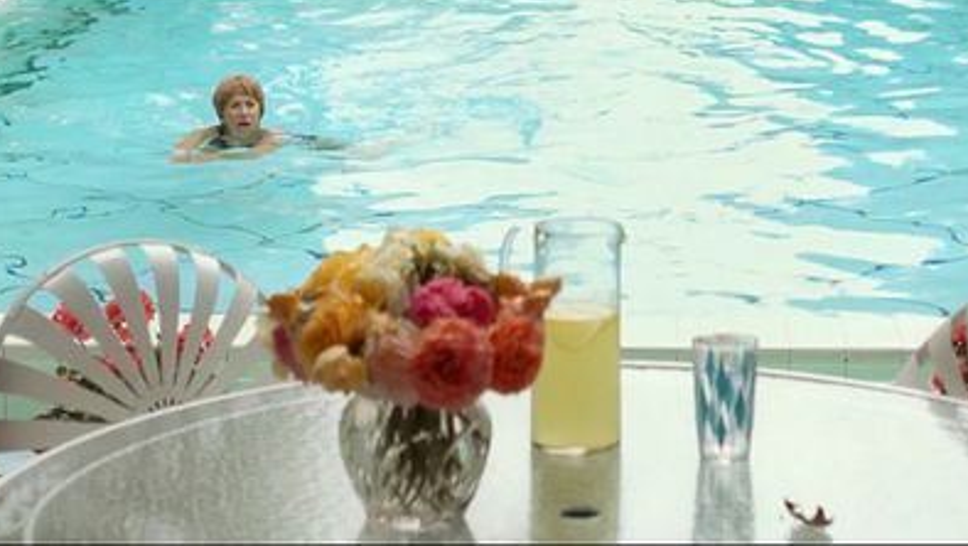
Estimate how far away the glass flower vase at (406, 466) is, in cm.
297.5
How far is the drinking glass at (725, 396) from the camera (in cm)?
326.8
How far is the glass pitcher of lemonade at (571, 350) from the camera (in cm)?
325.8
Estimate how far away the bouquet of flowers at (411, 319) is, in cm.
289.8
